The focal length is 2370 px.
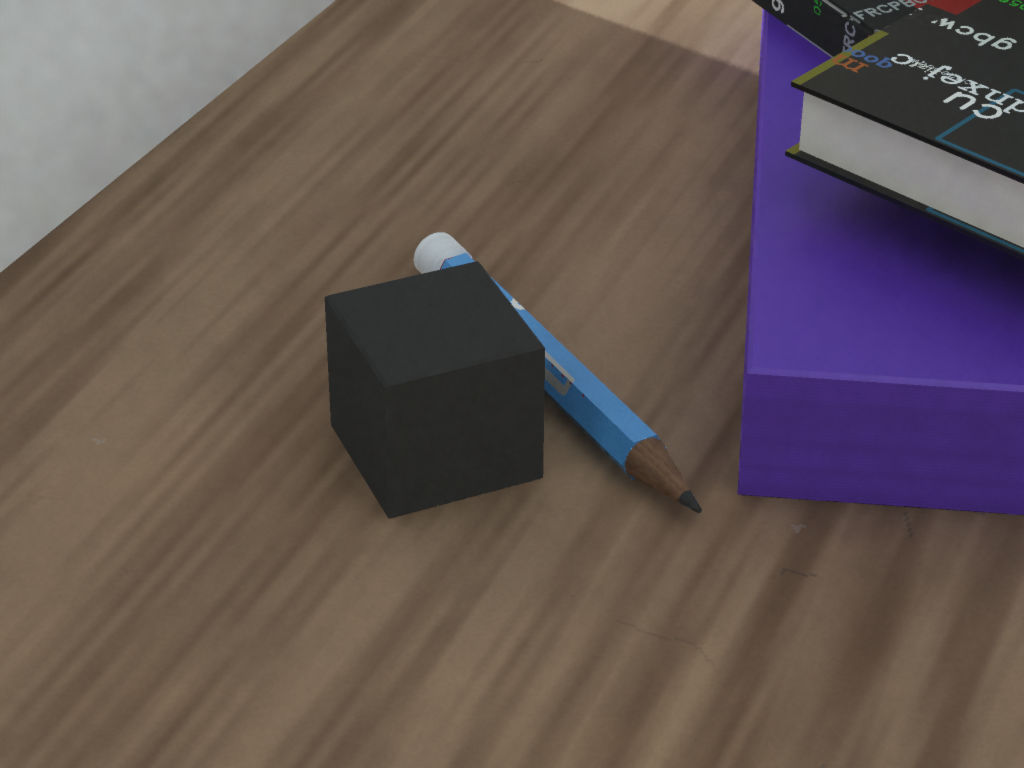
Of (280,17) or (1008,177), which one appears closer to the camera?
(1008,177)

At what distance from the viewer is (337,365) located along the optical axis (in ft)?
1.327

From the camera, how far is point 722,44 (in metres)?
0.535

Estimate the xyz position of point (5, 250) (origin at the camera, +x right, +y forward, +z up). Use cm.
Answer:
(-9.8, 45.8, 2.6)

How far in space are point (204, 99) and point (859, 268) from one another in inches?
6.52

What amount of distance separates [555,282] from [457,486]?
7.0cm

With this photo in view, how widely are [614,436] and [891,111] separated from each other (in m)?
0.073

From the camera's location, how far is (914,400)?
1.270 feet

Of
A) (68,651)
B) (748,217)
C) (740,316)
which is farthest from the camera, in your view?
(748,217)

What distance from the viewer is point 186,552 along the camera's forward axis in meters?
0.390

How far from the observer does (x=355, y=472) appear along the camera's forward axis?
408mm

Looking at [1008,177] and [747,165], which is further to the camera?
[747,165]

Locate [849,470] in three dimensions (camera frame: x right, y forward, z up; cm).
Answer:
(5.6, 39.7, -1.4)

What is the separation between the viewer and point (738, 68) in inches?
20.72

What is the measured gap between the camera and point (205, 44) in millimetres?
505

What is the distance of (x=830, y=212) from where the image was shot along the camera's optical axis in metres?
0.427

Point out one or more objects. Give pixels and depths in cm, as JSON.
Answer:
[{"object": "pencil", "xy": [582, 393], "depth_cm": 41.2}]

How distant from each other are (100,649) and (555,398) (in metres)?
0.094
